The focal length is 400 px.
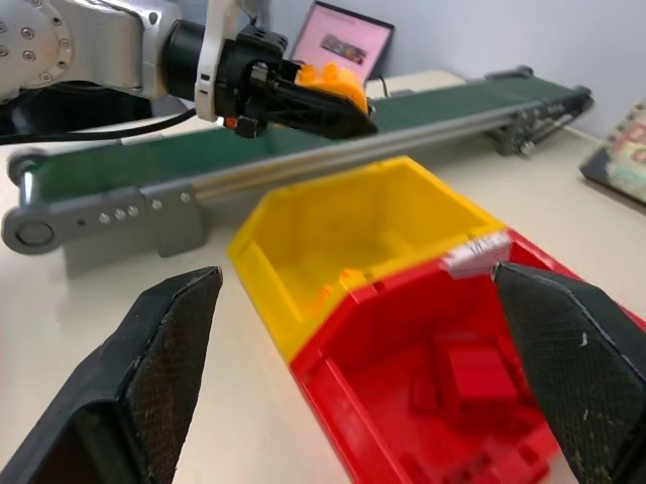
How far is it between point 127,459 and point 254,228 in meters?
0.259

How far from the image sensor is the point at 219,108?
0.963 feet

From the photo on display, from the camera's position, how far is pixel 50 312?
0.311 meters

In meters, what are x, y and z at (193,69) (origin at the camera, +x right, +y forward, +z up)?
(-0.090, 0.282, 0.123)

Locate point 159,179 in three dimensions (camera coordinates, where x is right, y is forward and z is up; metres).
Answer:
(-0.136, 0.339, 0.052)

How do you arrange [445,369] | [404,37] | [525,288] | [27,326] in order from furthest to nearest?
[404,37] → [27,326] → [445,369] → [525,288]

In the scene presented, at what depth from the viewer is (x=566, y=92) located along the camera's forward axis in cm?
54.2

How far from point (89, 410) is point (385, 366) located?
24.4cm

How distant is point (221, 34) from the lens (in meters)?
0.270

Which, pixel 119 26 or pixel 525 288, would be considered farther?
pixel 119 26

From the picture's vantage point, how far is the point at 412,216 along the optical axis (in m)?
0.357

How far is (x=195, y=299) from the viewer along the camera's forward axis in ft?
0.276

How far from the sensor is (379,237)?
1.258ft

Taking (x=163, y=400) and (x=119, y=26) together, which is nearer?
(x=163, y=400)

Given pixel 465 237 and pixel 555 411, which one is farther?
pixel 465 237

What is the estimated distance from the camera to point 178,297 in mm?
77

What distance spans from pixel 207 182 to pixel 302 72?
0.401ft

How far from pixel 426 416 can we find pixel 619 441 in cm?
20.9

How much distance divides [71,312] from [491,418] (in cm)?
31.2

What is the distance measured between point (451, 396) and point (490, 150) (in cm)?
41.9

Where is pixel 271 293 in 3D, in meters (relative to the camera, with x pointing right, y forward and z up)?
(-0.034, 0.280, -0.037)

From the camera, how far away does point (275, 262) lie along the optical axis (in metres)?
0.344

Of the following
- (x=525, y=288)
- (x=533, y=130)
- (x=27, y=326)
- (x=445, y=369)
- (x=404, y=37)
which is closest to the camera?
(x=525, y=288)
